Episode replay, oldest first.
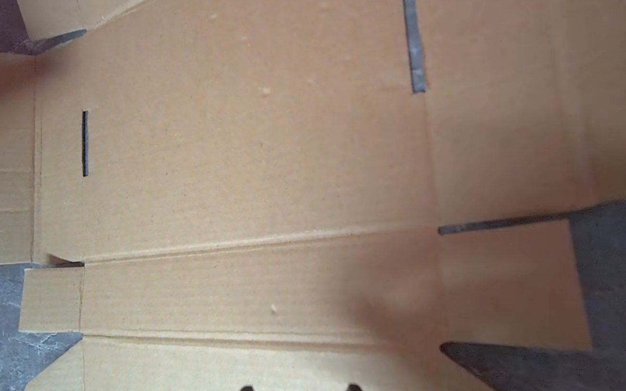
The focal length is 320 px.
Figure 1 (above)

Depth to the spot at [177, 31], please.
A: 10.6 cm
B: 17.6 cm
B

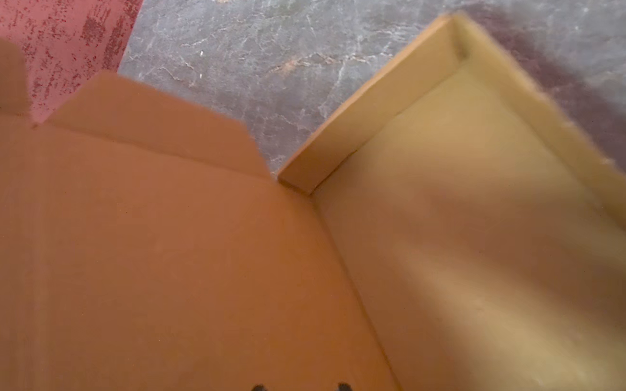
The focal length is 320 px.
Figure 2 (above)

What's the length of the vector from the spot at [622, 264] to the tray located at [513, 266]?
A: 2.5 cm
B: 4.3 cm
B

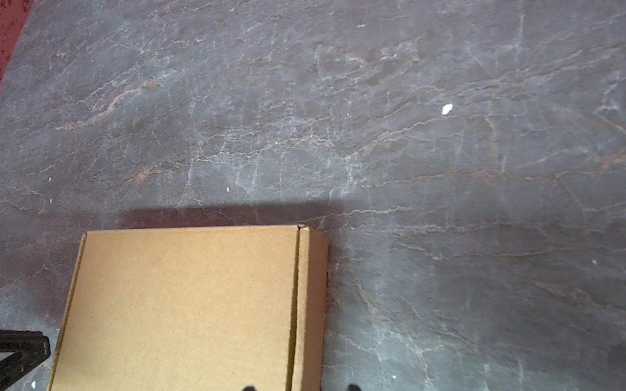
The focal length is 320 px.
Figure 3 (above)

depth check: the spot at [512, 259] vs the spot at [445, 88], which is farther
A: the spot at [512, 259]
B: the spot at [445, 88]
B

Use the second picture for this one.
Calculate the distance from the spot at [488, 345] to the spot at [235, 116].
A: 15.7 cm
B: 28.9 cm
B

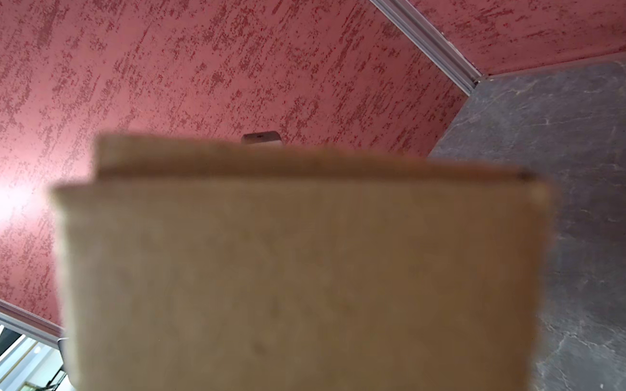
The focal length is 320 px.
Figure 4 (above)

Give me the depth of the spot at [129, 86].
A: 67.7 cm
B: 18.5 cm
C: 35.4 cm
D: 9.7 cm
A

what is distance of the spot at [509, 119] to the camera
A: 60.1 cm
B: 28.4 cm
A

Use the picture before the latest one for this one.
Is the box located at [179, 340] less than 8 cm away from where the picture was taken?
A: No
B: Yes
A

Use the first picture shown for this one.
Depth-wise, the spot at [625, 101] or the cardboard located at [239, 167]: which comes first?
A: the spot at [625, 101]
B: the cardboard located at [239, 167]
A

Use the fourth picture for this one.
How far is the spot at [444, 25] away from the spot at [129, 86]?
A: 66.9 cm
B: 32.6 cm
A

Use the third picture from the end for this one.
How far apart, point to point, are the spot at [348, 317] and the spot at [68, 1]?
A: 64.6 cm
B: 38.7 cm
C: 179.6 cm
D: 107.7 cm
A

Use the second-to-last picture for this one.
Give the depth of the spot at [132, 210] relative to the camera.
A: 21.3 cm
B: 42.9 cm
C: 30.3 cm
C

